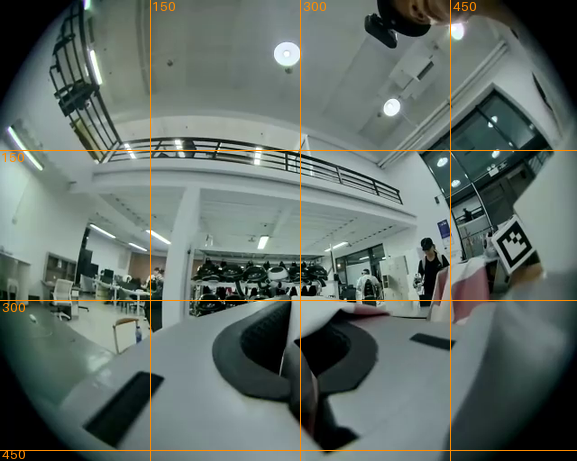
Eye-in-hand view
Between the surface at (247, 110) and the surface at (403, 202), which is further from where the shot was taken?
Farther: the surface at (403, 202)
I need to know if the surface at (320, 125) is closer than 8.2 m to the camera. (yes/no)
yes
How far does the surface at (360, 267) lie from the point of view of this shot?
5.61 m, roughly.
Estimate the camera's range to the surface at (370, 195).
It's 2.60 m away.
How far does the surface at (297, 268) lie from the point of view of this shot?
Approximately 1.93 m.
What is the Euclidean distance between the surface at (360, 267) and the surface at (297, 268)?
roughly 4.88 m
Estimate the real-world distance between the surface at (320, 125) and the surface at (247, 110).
I get 2.05 m.
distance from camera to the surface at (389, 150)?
About 3.94 m from the camera.
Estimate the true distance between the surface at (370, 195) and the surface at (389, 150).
Looks like 3.18 m.
